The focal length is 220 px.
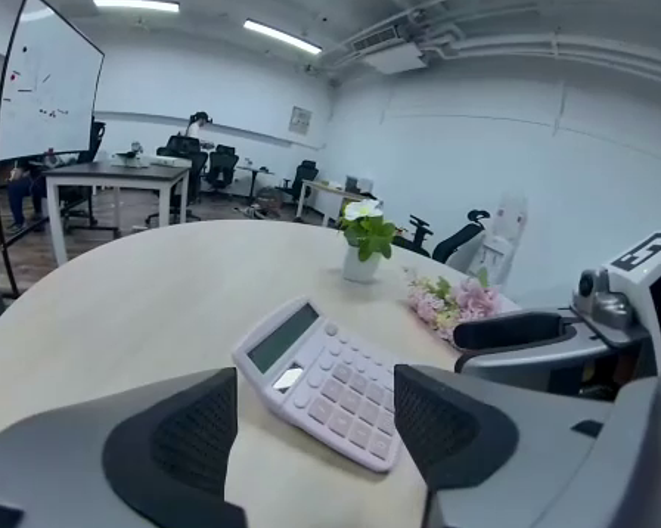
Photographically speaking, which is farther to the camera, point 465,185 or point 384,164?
point 384,164

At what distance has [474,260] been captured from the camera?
2217 mm

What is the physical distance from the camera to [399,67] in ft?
9.247

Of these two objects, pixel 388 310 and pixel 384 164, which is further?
pixel 384 164

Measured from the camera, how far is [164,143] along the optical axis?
322.2 cm

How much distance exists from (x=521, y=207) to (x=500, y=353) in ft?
8.541

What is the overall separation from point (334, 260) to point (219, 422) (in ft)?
1.471

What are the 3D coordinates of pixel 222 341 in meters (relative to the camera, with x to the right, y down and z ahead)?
(-0.116, 0.084, 0.218)

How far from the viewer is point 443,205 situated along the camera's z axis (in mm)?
2733

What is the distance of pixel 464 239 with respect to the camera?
210.3cm

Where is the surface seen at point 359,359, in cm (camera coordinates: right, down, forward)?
(2.9, 9.6, 21.4)

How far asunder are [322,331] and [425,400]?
169 mm

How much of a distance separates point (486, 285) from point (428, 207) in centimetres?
297.1

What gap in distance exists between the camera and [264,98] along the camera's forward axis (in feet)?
12.822

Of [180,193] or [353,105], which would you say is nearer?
[180,193]

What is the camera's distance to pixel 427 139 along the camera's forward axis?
2.882 meters

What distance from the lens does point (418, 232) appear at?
2.324 m

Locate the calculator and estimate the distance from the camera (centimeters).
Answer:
[323, 382], 17.5 centimeters
